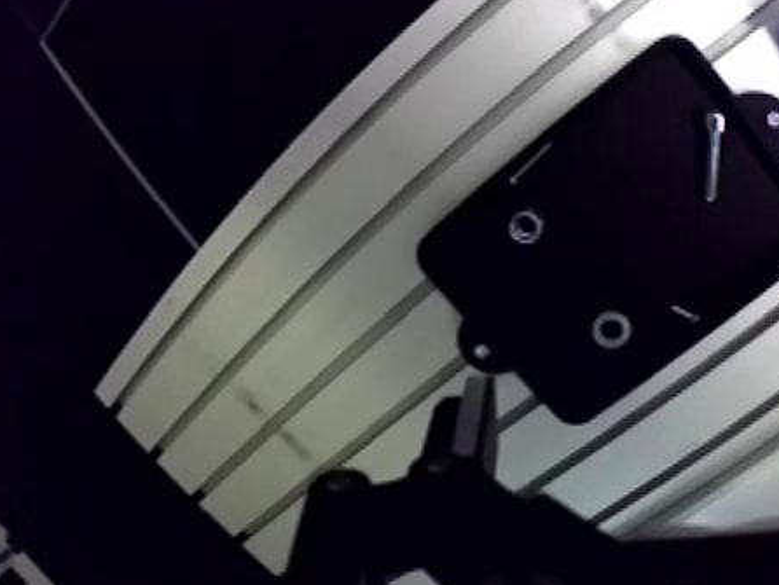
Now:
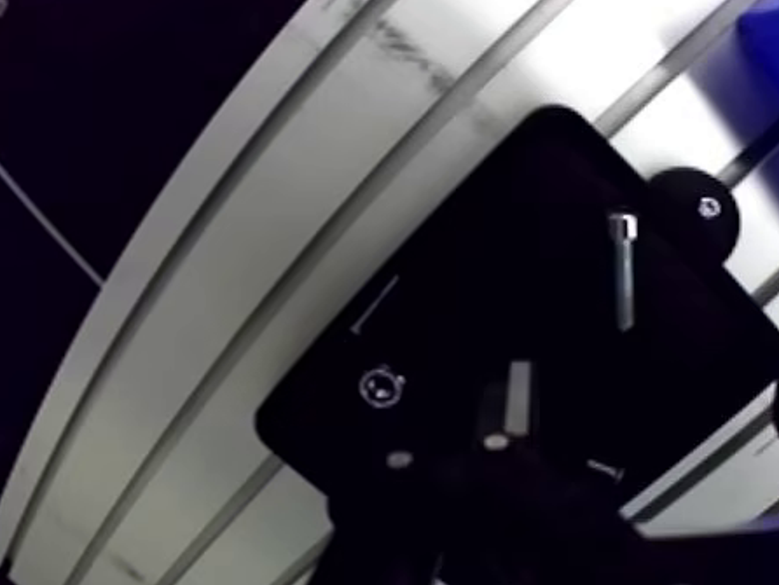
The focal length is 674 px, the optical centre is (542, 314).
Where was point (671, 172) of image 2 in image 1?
[748, 94]
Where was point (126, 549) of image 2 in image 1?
[253, 381]
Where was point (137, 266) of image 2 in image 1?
[333, 122]
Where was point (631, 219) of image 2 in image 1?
[720, 118]
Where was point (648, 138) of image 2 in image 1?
[733, 70]
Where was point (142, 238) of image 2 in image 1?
[343, 101]
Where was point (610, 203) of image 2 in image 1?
[706, 108]
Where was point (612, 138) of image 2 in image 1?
[713, 64]
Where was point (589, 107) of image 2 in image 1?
[697, 42]
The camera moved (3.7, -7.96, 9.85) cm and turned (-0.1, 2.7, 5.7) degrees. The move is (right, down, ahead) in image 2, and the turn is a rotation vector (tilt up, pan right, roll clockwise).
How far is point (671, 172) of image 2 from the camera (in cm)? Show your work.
Same point in image 1: (748, 94)
Lens distortion: too large to triangulate
Depth by eye ≈ 25.6 cm
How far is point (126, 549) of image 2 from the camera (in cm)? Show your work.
Same point in image 1: (253, 381)
Lens distortion: too large to triangulate
Depth by eye ≈ 33.5 cm
